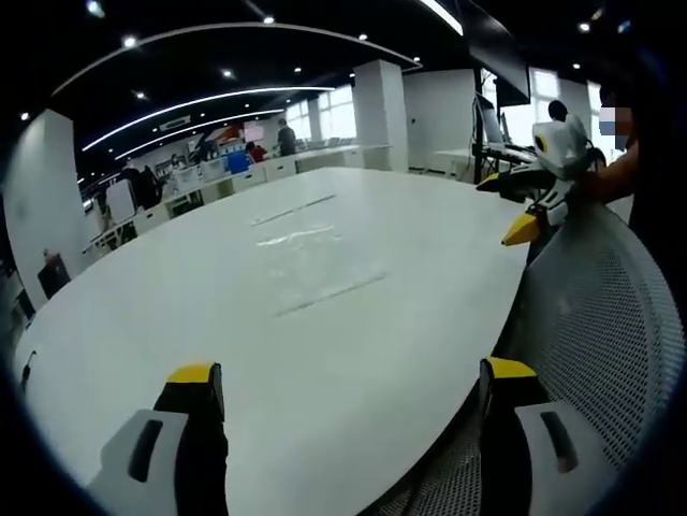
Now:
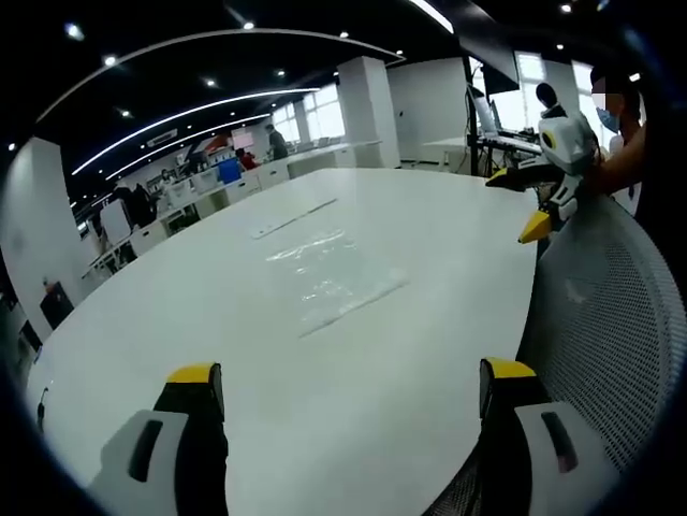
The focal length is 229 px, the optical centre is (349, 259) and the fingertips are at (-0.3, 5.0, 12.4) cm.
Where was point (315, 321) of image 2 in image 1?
[291, 304]
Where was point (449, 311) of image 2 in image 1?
[425, 305]
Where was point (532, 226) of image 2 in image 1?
[517, 228]
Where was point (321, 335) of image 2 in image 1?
[296, 318]
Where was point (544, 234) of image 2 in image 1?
[531, 237]
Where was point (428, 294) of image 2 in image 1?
[407, 287]
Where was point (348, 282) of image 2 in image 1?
[329, 270]
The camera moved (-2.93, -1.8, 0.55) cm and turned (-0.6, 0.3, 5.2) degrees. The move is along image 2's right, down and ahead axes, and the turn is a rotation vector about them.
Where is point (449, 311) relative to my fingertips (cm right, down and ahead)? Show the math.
Match in image 1: (425, 305)
Lens distortion: too large to triangulate
Depth ≈ 25.7 cm
Right of the camera ≈ 12.2 cm
Down from the camera ≈ 6.4 cm
Offset = (right, down, depth) − fingertips = (12.2, 6.4, 25.7) − (-0.3, 5.0, 12.4) = (12.5, 1.4, 13.3) cm
Is that point where the fingertips would close? no
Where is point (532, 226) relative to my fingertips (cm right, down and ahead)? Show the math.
Match in image 1: (517, 228)
Lens distortion: too large to triangulate
Depth ≈ 19.7 cm
Right of the camera ≈ 21.0 cm
Down from the camera ≈ -3.8 cm
Offset = (right, down, depth) − fingertips = (21.0, -3.8, 19.7) − (-0.3, 5.0, 12.4) = (21.3, -8.8, 7.3) cm
Is that point where the fingertips would close? no
